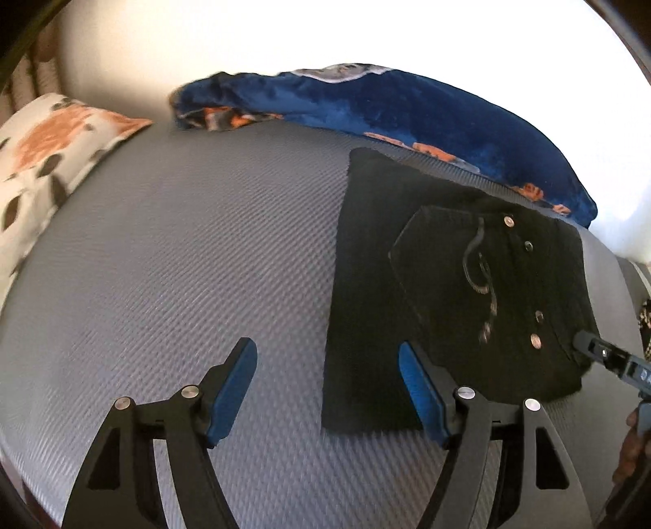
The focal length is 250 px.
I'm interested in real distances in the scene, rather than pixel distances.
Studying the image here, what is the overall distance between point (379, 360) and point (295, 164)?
0.228 m

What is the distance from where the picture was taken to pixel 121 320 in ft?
0.485

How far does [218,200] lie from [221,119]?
179 millimetres

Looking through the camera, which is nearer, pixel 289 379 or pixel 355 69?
pixel 289 379

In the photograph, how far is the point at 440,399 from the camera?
7.0 centimetres

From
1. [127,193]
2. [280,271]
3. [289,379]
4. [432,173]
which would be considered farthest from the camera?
[432,173]

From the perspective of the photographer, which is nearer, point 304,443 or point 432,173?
point 304,443

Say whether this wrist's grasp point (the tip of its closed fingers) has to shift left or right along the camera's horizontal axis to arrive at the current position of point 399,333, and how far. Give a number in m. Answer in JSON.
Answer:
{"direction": "right", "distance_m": 0.045}

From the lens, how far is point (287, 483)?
10.8 cm

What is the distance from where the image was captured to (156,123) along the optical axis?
0.332m

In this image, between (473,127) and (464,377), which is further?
(473,127)

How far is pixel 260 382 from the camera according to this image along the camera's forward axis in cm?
14.2

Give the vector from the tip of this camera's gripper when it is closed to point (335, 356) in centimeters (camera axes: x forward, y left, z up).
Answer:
(1.2, -0.6, -1.3)

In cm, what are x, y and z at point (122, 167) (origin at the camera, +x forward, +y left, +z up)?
(25.3, 29.6, 15.6)

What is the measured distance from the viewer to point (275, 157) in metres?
0.273

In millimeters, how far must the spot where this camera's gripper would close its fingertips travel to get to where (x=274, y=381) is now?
46

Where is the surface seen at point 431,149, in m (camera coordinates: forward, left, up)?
(0.293, -0.146, 0.172)

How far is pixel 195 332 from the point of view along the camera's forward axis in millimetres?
154

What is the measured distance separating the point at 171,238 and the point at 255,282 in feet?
0.317

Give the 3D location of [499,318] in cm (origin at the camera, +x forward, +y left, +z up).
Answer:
(14.8, -12.5, -3.1)

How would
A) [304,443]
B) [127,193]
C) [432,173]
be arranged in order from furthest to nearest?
1. [432,173]
2. [127,193]
3. [304,443]

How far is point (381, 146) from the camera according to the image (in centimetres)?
31.0

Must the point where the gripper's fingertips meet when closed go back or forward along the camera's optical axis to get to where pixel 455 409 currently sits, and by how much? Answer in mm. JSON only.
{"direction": "back", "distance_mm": 65}

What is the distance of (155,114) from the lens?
368mm

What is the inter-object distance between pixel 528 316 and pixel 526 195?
0.283 metres

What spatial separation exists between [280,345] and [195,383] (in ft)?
0.209

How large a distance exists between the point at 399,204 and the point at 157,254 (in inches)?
8.19
